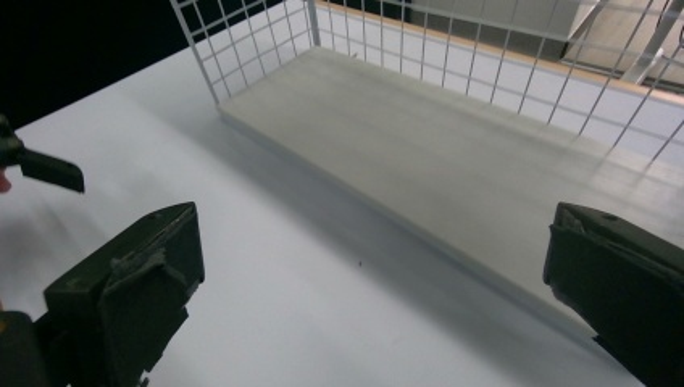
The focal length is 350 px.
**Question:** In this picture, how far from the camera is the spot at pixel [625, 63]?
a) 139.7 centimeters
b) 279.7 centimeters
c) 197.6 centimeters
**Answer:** a

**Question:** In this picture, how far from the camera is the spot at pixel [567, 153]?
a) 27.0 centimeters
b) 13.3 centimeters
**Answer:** a

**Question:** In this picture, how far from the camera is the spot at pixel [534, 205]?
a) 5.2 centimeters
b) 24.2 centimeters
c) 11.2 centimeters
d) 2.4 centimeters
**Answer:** b

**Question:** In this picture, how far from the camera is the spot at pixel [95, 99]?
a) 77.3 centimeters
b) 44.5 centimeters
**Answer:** b

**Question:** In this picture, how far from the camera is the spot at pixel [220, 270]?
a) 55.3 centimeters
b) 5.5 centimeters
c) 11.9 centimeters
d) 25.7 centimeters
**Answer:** d

